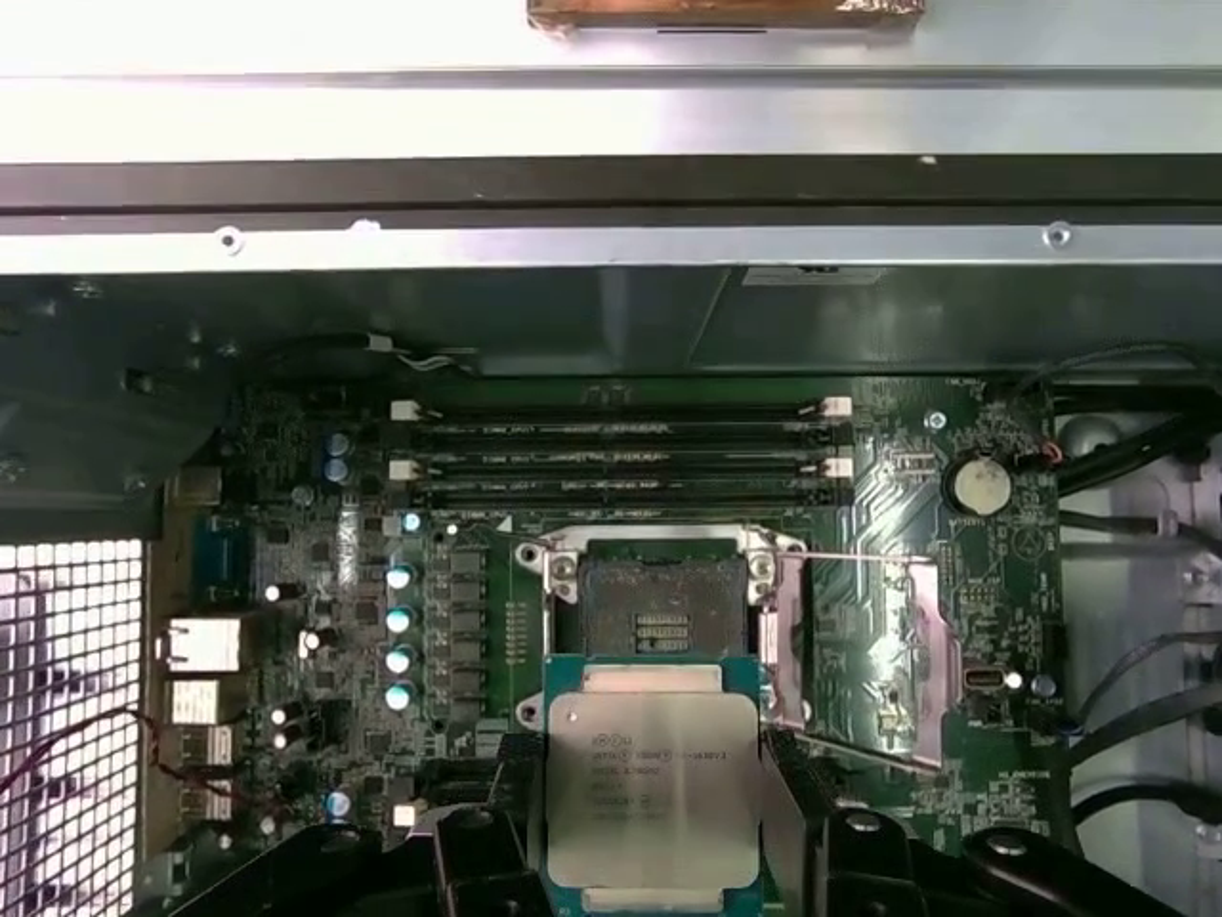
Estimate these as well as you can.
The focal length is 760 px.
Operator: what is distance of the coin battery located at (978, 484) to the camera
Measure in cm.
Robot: 26.5
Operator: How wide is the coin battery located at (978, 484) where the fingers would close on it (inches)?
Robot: 0.9
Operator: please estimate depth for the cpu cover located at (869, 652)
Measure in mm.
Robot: 267
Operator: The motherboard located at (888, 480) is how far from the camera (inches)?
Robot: 10.7
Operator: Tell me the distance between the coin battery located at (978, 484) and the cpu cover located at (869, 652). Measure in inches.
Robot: 2.8
